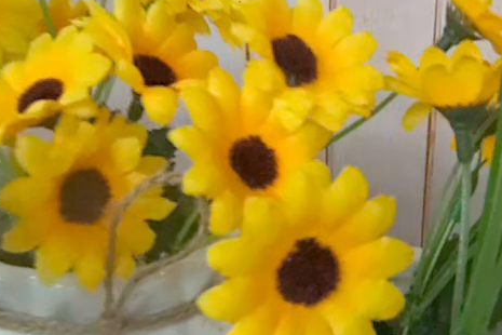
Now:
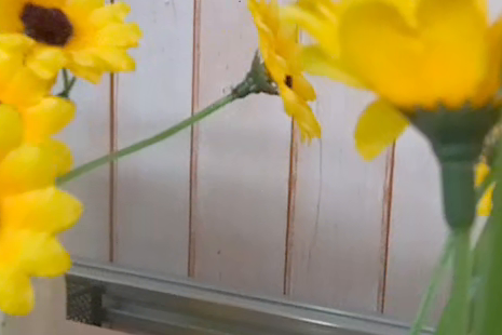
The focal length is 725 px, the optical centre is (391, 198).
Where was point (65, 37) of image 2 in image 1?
[309, 73]
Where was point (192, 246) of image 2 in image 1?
hidden
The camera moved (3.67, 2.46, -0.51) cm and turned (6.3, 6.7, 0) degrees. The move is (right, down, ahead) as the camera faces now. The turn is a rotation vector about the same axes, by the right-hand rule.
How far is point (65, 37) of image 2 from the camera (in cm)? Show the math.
Match in image 1: (309, 73)
Lens distortion: small, but non-square pixels can throw off triangulation
Depth by eye ≈ 16.5 cm
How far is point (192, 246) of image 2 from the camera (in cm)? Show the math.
Match in image 1: hidden, so can't triangulate
Depth by eye ≈ 52.0 cm
